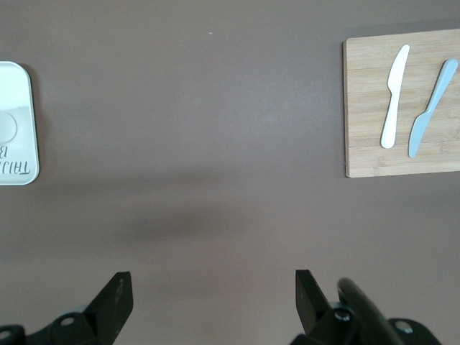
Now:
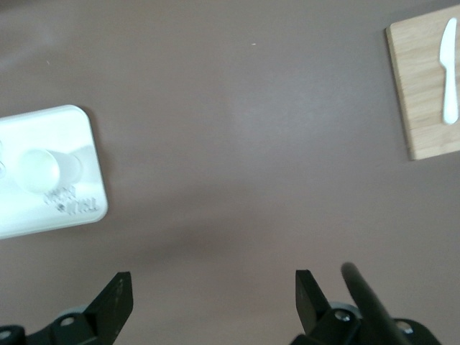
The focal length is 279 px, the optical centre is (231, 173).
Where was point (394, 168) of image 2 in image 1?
[328, 182]
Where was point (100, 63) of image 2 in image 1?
[49, 22]
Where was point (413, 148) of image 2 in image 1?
[348, 166]
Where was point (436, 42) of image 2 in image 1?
[387, 66]
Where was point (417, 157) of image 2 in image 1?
[350, 175]
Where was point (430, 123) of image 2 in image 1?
[368, 144]
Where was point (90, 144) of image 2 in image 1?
[28, 105]
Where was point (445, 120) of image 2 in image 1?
[381, 144]
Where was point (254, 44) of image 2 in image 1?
[210, 32]
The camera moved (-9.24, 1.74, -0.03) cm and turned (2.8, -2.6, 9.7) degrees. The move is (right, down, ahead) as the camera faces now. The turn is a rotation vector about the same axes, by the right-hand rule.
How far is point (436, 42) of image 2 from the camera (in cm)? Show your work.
Same point in image 1: (387, 66)
Lens distortion: small
Without the rotation = (387, 66) rotated by (-2.8, 2.6, -9.7) degrees = (381, 53)
Shift in x = 381 - 436 = -55 px
Pixels from centre = 381 - 231 = 150 px
Depth = (focal length · move right - pixels from centre · move ahead) / shift = (279 · (-9.24) - 150 · (-0.03)) / (-55) = (-2577.96 - (-4.5)) / (-55) = -2573.46 / (-55) = 46.8 cm
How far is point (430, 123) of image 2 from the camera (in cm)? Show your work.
Same point in image 1: (368, 144)
Lens distortion: small
Without the rotation = (368, 144) rotated by (-2.8, 2.6, -9.7) degrees = (377, 133)
Shift in x = 377 - 430 = -53 px
Pixels from centre = 377 - 231 = 146 px
Depth = (focal length · move right - pixels from centre · move ahead) / shift = (279 · (-9.24) - 146 · (-0.03)) / (-53) = (-2577.96 - (-4.38)) / (-53) = -2573.58 / (-53) = 48.6 cm
